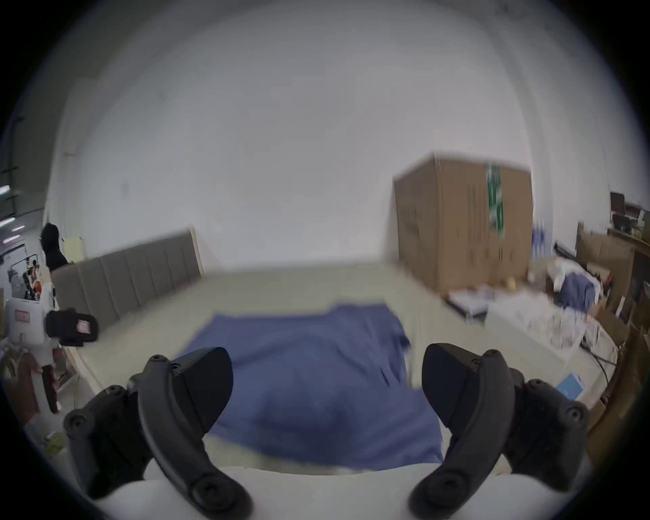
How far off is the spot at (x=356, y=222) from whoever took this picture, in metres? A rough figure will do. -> 1.23 metres
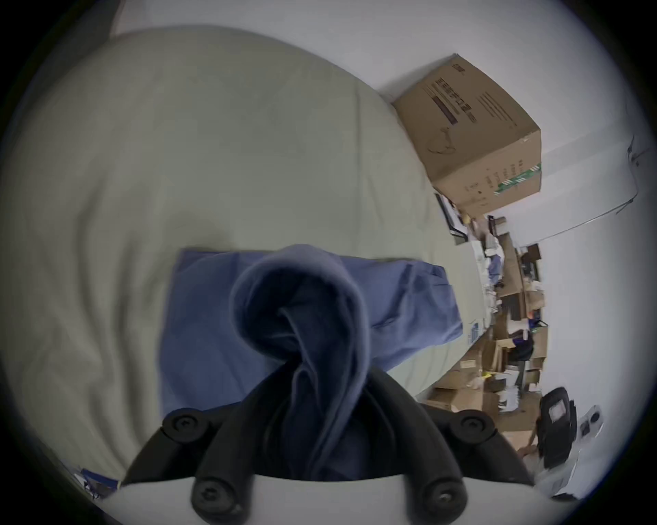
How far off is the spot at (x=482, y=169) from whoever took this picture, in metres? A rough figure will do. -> 0.51 metres
